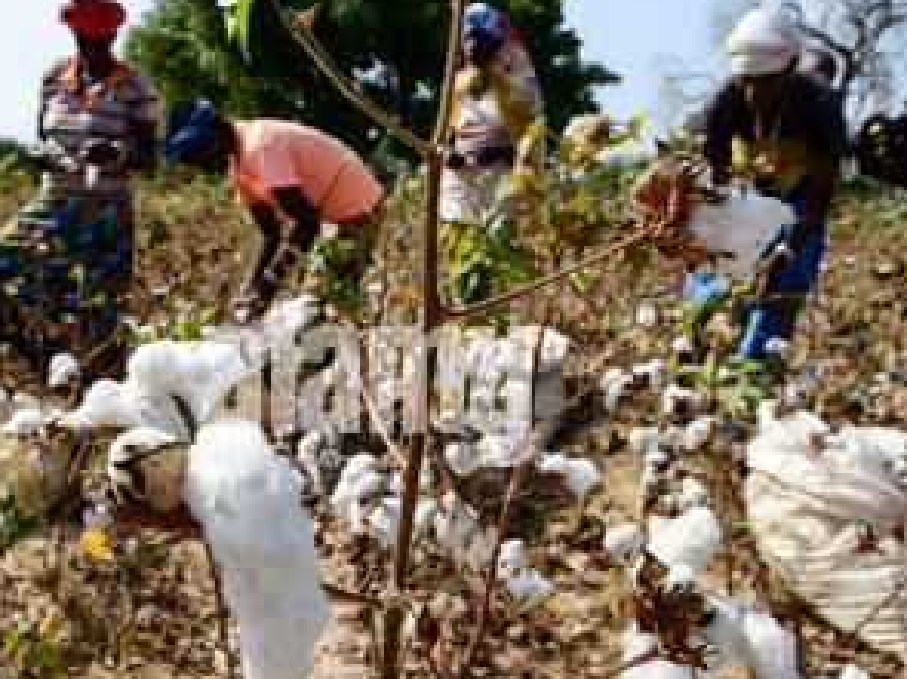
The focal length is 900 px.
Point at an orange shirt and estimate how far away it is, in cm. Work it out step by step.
Location: (299, 170)
Opposite edges: (238, 149), (379, 195)
Size in the image = √((379 - 238)² + (195 - 149)²) = 148 px
Actual size ≈ 53.6 cm
Depth = focal length · actual size / size in the image = 900 · 53.6 / 148 = 325.9 cm
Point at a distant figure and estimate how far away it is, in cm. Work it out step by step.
Location: (75, 198)
Opposite edges: (41, 367), (115, 1)
Size in the image = √((115 - 41)² + (367 - 1)²) = 373 px
Actual size ≈ 144.7 cm
Depth = focal length · actual size / size in the image = 900 · 144.7 / 373 = 349.1 cm
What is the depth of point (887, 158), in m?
2.95
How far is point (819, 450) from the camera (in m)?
2.35
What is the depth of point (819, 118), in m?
2.83
